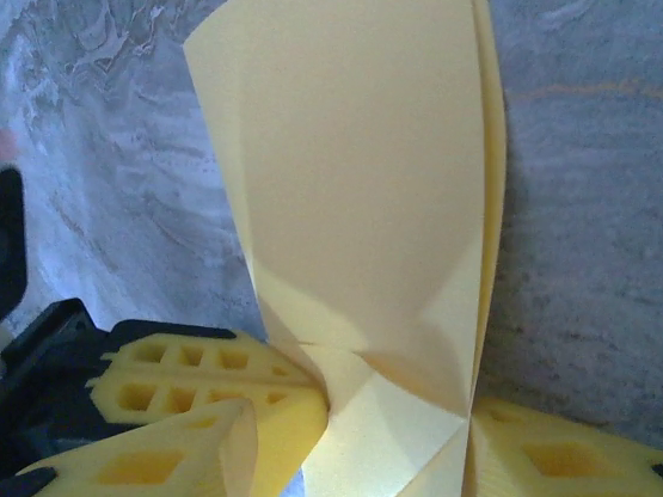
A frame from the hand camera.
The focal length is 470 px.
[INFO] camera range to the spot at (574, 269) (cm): 7.9
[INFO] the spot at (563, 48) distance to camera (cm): 7.1
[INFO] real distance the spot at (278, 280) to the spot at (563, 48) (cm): 10.0
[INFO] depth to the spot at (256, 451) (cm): 9.8
